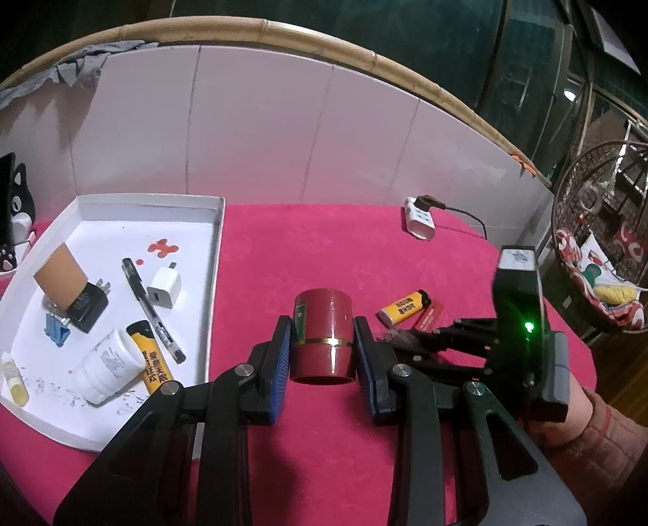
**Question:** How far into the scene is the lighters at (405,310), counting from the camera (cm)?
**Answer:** 26.7 cm

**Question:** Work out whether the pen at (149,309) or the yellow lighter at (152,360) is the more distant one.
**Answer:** the pen

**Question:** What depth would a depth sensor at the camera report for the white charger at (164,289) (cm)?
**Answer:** 19.1 cm

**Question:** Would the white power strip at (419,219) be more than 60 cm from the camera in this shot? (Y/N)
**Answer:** N

